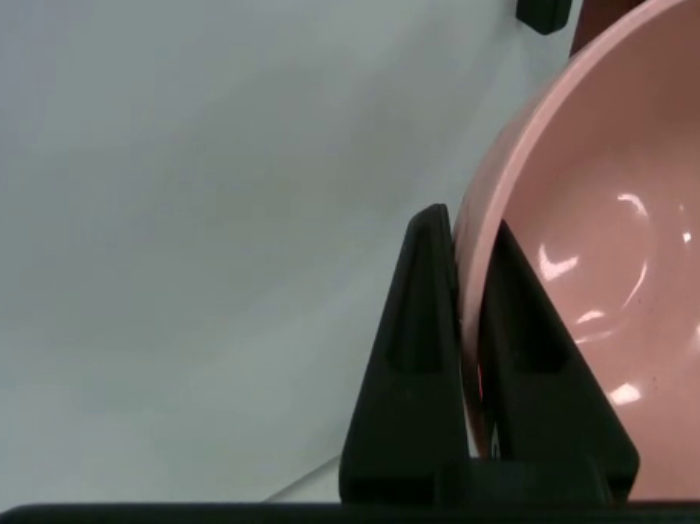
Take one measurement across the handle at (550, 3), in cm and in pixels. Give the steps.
True size: about 2.2 cm
Opposite edges: (516, 3), (570, 3)
Size in the image = 570 - 516 = 54 px
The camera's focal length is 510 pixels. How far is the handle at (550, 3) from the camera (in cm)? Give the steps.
Distance from the camera = focal length * true size / size in the image = 510 * 2.2 / 54 = 20.8 cm
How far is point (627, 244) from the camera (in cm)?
16.8
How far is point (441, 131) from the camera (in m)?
0.251
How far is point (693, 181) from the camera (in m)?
0.160
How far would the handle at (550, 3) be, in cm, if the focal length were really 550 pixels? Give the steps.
Distance from the camera = focal length * true size / size in the image = 550 * 2.2 / 54 = 22.4 cm
